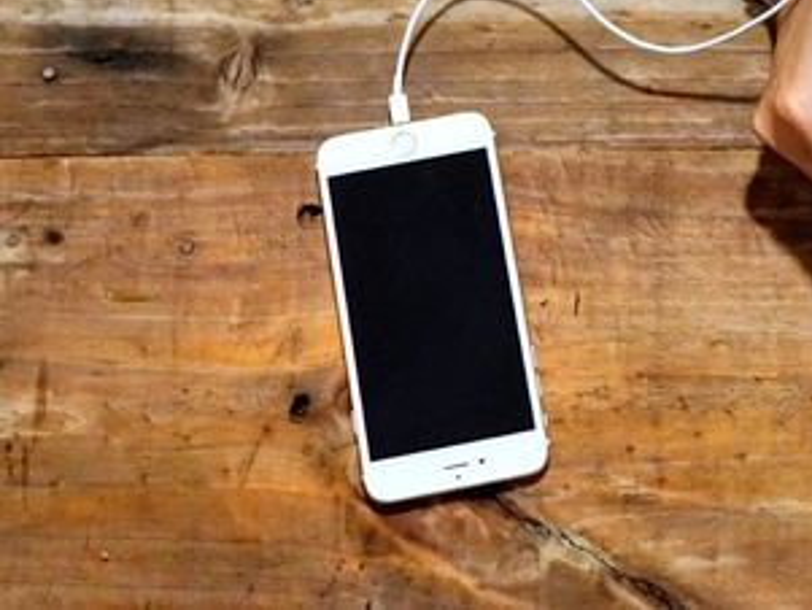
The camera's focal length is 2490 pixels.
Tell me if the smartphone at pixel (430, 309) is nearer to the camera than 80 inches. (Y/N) Y
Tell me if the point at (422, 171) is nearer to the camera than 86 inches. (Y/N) Y
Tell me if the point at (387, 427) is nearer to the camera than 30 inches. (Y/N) N
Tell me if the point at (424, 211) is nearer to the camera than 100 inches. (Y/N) Y
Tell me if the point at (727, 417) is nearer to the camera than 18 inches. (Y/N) N
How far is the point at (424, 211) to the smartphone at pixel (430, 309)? Approx. 1.7 inches
